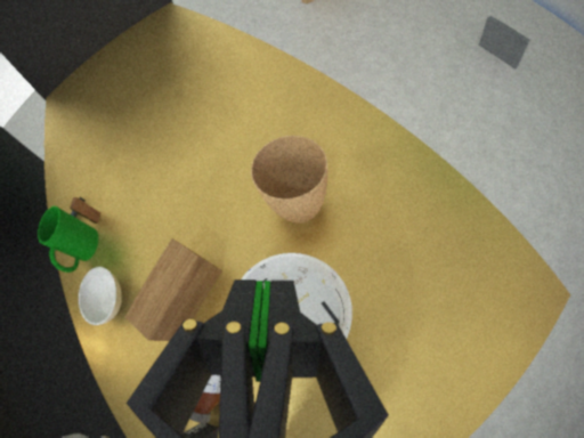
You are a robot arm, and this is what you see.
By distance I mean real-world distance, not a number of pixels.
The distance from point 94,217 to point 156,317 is 0.304 meters.
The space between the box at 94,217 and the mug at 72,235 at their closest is 0.009 meters.
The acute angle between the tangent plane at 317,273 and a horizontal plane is 83 degrees.
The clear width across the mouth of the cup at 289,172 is 0.088 meters.
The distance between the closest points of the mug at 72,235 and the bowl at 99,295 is 0.041 meters.
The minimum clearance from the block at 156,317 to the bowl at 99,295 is 0.063 meters.
